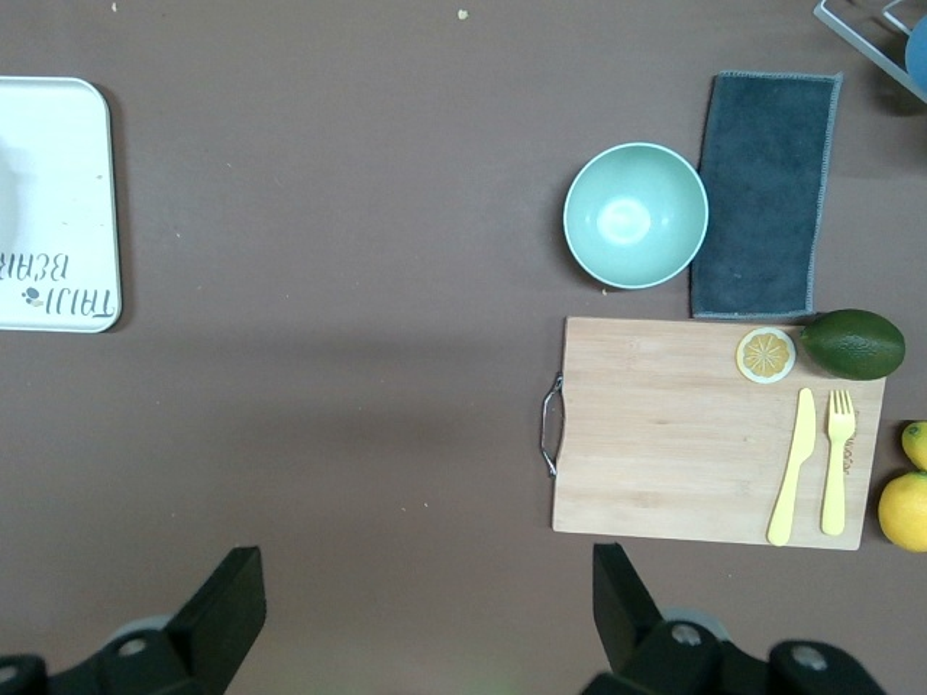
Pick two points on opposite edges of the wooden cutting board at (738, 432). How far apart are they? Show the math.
Real size ≈ 32.2 cm
Edges: (564, 422), (874, 441)
Size in the image = sqrt((874 - 564)^2 + (441 - 422)^2) = 311 px
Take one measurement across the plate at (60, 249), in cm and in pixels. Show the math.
Real size ≈ 26.7 cm
Edges: (60, 78), (60, 330)
Size in the image = 330 - 78 = 252 px
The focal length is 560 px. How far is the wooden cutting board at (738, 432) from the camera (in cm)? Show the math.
Depth = focal length * real size / size in the image = 560 * 32.2 / 311 = 58.0 cm
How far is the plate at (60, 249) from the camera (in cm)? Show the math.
Depth = focal length * real size / size in the image = 560 * 26.7 / 252 = 59.3 cm
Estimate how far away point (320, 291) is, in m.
0.60
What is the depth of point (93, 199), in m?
0.60
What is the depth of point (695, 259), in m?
0.57
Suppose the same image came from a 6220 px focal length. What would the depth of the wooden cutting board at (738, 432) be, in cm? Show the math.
Depth = focal length * real size / size in the image = 6220 * 32.2 / 311 = 644.0 cm
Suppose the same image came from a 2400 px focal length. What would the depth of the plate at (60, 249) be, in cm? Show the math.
Depth = focal length * real size / size in the image = 2400 * 26.7 / 252 = 254.3 cm
